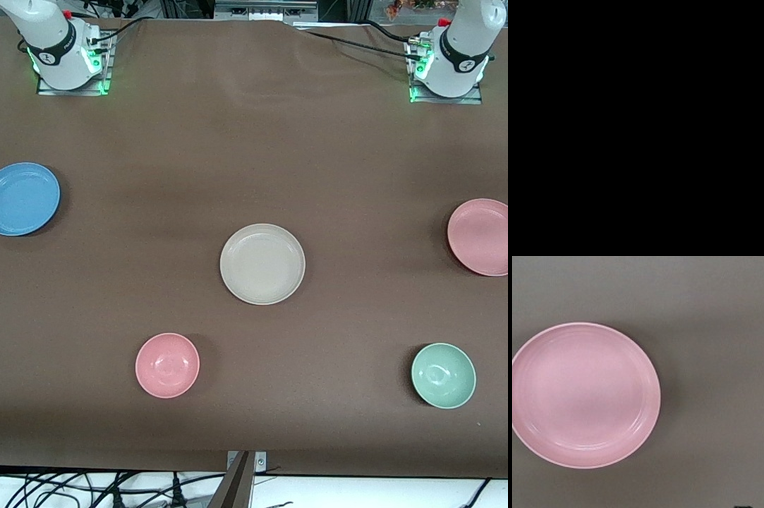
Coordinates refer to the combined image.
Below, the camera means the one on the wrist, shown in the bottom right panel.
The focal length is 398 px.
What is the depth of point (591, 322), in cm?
50.5
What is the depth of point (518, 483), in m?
0.564
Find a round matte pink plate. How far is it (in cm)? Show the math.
Position in the image: (582, 394)
Endpoints: (581, 323), (581, 468)
Size in pixels = 468 - 323 = 145 px
True size ~ 19.7 cm
Distance = focal length * true size / size in pixels = 398 * 19.7 / 145 = 54.1 cm
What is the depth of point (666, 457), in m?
0.564
